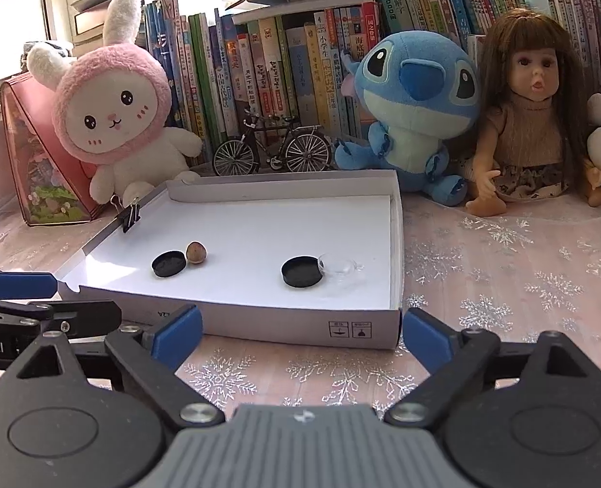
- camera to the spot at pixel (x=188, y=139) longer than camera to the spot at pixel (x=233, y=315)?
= yes
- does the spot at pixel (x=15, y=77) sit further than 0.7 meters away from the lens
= no
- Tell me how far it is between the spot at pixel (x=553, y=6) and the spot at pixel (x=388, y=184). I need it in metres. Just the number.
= 0.363
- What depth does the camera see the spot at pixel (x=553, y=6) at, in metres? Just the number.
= 0.318
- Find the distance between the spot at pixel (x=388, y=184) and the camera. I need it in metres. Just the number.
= 0.392
